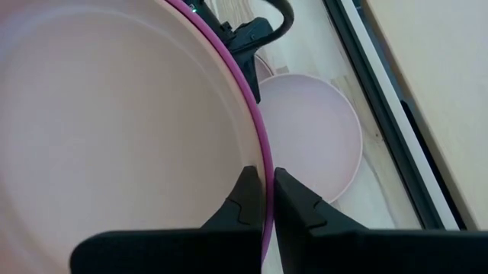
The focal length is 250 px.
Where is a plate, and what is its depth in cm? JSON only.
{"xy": [307, 110], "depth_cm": 39.1}
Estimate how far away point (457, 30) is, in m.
0.390
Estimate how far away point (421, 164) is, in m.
0.348
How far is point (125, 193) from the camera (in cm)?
14.2
